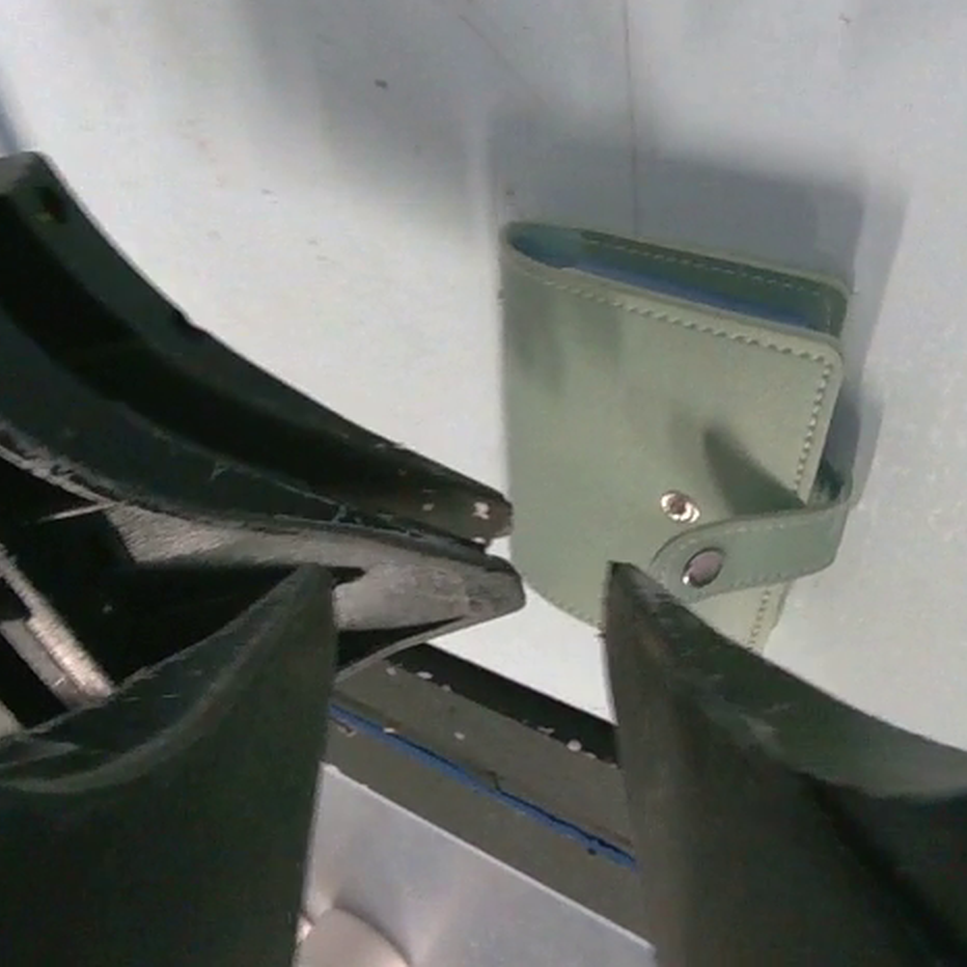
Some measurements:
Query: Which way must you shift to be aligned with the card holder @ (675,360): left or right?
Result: right
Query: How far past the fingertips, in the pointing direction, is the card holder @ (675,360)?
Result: around 5.4 centimetres
